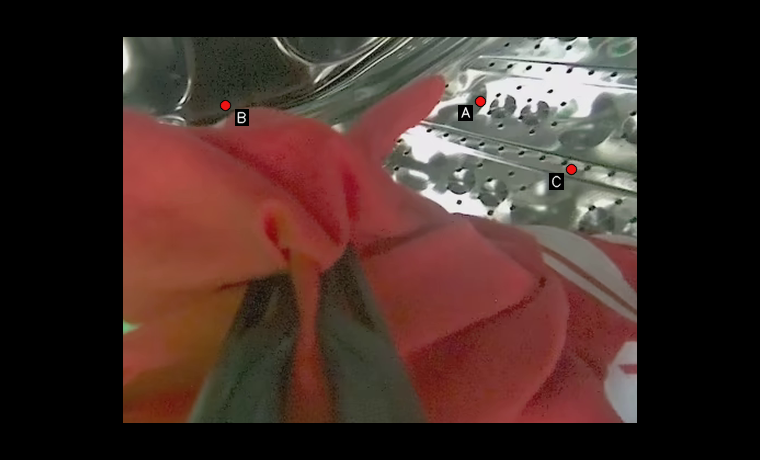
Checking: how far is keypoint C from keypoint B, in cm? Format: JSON {"estimate_cm": 21.3}
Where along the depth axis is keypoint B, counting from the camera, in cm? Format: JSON {"estimate_cm": 34.7}
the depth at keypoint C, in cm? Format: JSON {"estimate_cm": 29.2}
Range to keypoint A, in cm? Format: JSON {"estimate_cm": 32.8}
